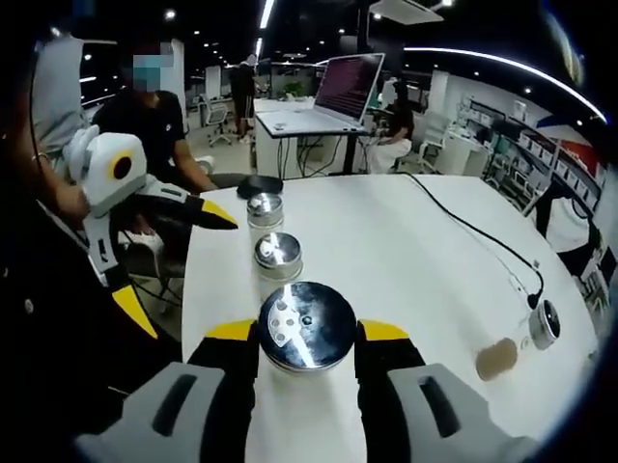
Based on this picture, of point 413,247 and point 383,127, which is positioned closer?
point 413,247

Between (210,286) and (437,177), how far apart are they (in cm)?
76.7

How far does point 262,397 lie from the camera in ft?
0.48

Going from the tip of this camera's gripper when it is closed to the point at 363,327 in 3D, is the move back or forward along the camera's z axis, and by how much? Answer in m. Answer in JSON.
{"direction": "back", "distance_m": 0.030}

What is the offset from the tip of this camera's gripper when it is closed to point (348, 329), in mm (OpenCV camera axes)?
(12, -1, -26)

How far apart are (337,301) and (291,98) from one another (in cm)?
297.2

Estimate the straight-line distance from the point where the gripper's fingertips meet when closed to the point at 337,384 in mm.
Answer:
109

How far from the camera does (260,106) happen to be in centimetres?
194.1

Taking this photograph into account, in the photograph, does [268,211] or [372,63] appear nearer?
[268,211]

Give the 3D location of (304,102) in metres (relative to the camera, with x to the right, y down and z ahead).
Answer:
(-0.024, -1.658, 2.247)

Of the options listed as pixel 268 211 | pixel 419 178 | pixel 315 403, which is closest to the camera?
pixel 315 403

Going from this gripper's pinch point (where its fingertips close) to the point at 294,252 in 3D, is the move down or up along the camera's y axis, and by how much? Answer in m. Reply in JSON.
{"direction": "up", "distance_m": 0.036}

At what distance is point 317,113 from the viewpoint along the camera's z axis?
0.66 metres

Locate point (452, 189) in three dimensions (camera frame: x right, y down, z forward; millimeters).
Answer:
(498, -142, 553)

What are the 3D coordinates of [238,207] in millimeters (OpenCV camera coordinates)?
(-134, -46, 386)

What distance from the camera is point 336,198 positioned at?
0.43 metres

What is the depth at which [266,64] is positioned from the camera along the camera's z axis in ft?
9.54

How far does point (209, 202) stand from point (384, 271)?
25.8 centimetres

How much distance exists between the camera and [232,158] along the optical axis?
8.335ft

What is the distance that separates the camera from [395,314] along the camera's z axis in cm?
22.8

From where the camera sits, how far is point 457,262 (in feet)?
0.98

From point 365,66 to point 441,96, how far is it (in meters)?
5.11

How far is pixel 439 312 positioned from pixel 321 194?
330mm

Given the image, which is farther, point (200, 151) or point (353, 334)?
point (200, 151)

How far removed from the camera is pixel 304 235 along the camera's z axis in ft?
1.10

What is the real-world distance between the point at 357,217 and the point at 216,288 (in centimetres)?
28.0

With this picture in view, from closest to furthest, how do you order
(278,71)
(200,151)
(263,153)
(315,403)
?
(315,403) → (263,153) → (200,151) → (278,71)
